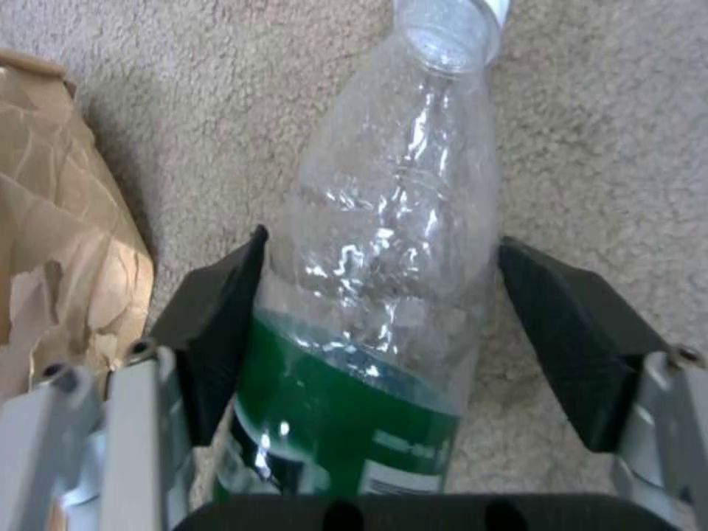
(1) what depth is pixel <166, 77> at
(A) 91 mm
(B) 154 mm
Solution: B
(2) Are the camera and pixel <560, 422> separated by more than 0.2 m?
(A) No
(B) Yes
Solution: A
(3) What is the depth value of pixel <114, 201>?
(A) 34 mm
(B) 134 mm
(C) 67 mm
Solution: B
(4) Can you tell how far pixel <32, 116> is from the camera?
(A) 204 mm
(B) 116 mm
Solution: B
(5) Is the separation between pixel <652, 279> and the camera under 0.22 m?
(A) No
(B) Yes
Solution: B
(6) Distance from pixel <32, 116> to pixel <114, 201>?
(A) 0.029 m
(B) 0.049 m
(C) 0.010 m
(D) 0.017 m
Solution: A
